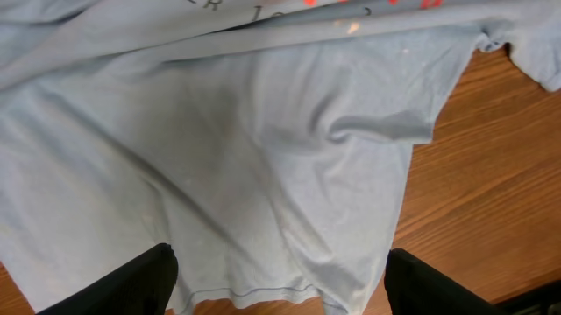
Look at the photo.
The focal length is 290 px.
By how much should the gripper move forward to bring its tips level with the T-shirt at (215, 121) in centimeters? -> 18.1 centimetres
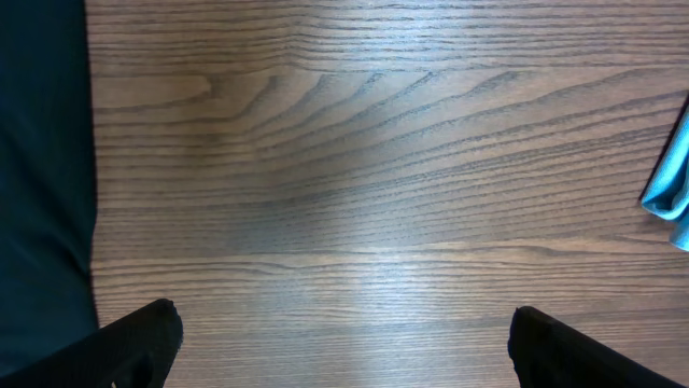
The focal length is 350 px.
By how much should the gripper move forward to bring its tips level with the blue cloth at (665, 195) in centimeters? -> 15.3 centimetres
